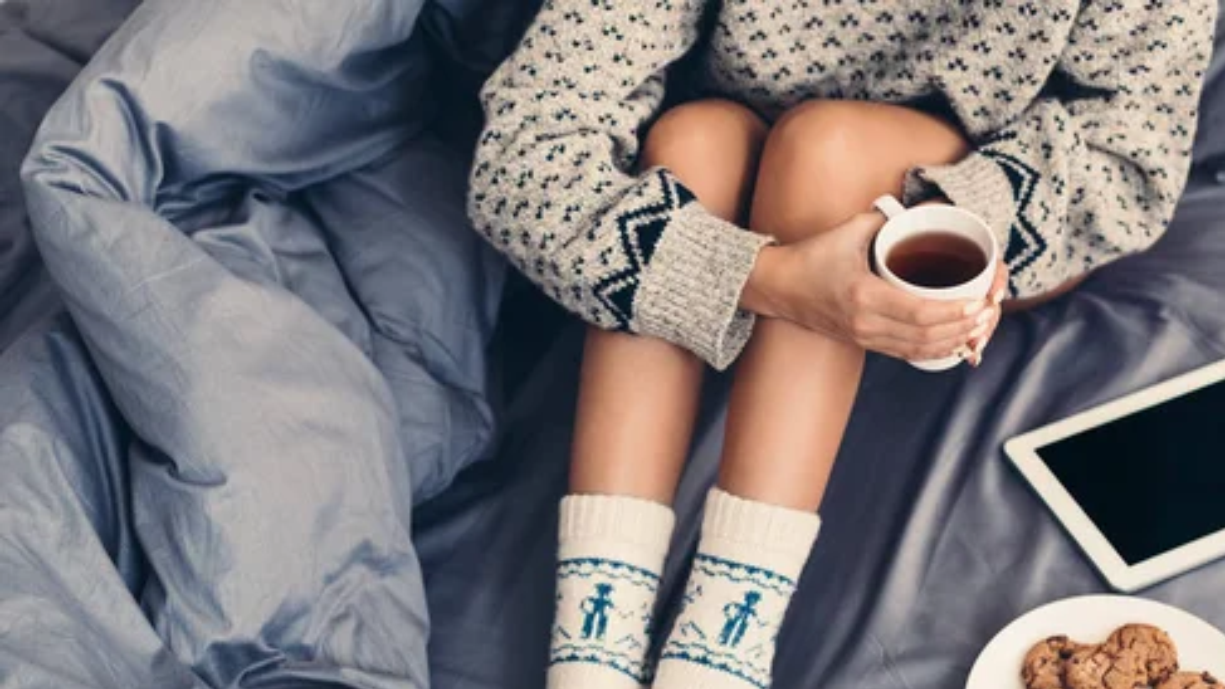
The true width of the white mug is 9 centimetres.
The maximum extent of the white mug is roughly 14 centimetres.
